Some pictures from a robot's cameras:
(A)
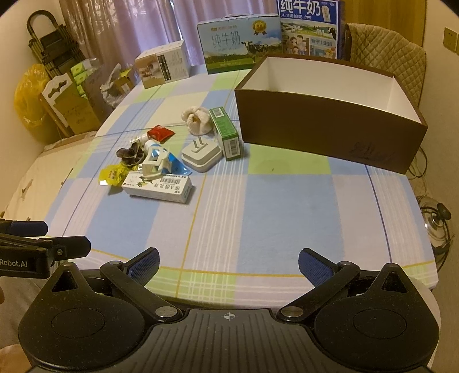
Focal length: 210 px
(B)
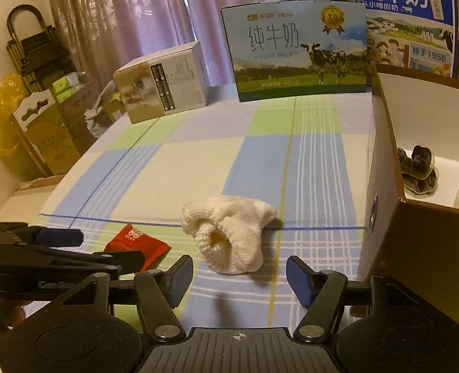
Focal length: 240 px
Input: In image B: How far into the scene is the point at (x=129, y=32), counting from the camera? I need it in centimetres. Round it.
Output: 125 centimeters
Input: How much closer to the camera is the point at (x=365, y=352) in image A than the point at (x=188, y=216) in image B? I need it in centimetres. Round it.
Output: 16 centimeters
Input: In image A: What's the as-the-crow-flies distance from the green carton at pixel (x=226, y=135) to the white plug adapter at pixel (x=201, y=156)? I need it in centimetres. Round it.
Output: 6 centimeters
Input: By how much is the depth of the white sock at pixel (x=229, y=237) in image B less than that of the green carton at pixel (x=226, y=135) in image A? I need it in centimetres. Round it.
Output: 18 centimeters
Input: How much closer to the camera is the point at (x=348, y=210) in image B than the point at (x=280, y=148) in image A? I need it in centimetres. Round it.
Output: 17 centimeters
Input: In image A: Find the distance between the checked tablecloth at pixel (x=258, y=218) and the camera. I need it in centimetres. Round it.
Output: 32 centimeters
